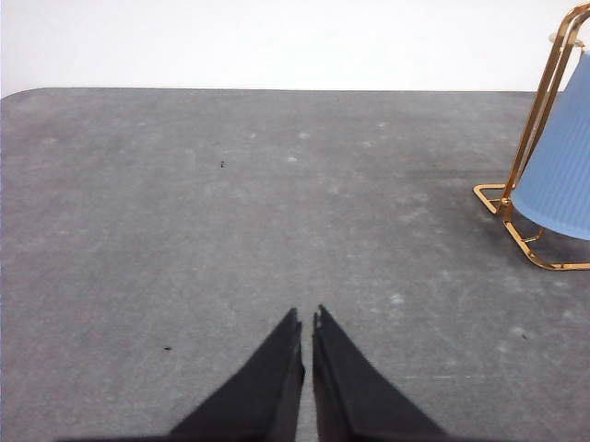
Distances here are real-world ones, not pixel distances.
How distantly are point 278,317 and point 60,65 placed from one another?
611mm

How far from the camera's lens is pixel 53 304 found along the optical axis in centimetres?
27.9

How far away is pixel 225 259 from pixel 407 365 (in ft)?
0.51

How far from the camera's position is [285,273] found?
311 mm

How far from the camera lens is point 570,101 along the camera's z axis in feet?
0.90

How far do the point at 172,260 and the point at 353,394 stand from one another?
265 millimetres

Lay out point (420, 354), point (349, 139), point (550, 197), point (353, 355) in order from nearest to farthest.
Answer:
point (353, 355)
point (420, 354)
point (550, 197)
point (349, 139)

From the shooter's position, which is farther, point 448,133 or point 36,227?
point 448,133

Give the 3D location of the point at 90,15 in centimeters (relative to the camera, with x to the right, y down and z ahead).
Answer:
(-31.9, -30.4, 62.1)

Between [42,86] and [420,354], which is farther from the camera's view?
[42,86]

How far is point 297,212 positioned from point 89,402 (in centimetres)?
21.9

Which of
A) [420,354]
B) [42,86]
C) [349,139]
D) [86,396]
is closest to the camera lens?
[86,396]

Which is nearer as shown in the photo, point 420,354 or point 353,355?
point 353,355

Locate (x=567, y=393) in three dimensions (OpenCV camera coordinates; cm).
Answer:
(14.4, 9.6, 23.3)

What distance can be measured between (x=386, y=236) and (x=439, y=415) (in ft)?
0.53

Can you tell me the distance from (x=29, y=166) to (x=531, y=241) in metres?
0.49

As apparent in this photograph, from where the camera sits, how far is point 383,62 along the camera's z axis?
680 millimetres

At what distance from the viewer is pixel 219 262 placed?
0.32 metres

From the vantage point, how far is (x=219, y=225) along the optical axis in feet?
1.19

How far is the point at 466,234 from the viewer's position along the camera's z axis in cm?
36.0

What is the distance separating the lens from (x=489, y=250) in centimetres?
34.2

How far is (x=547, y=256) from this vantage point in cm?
33.5

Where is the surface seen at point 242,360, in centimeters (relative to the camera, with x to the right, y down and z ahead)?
(-3.7, 8.2, 24.6)
